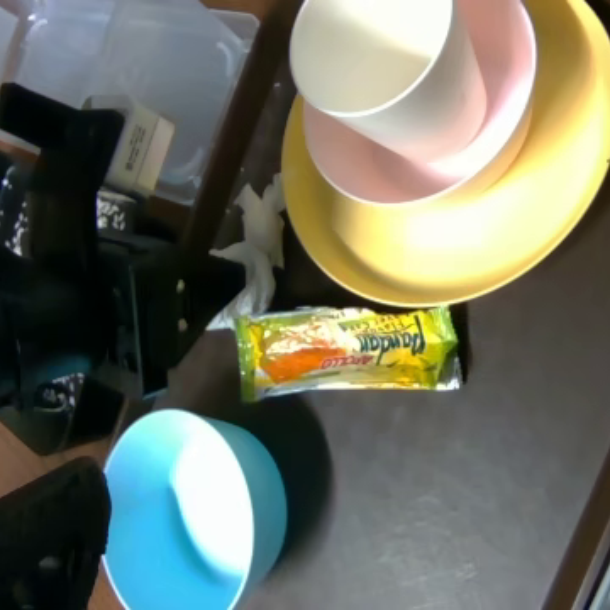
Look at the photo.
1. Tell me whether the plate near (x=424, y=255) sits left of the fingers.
No.
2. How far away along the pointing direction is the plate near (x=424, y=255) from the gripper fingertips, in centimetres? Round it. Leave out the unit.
21
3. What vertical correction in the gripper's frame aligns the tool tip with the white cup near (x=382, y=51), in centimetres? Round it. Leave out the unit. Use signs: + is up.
7
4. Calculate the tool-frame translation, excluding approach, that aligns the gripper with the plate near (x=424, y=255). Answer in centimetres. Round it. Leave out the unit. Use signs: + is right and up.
(3, -3)
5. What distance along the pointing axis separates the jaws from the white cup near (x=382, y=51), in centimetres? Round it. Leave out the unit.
18
